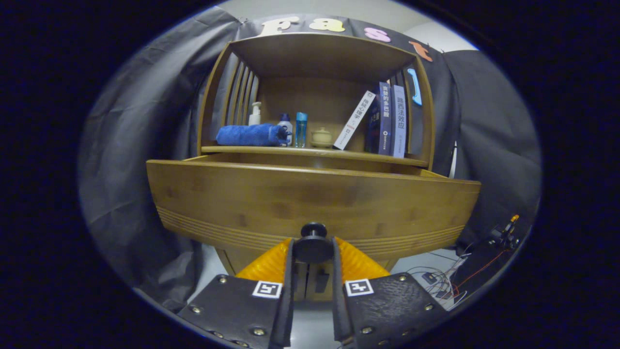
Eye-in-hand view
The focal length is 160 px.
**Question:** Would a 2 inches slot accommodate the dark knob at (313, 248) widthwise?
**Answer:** yes

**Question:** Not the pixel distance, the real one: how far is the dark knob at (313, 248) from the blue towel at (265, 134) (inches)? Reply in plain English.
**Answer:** The vector from the dark knob at (313, 248) to the blue towel at (265, 134) has a length of 11.8 inches.

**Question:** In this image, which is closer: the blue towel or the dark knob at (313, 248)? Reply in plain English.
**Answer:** Of the two, the blue towel and the dark knob at (313, 248), the one nearest the camera is the dark knob.

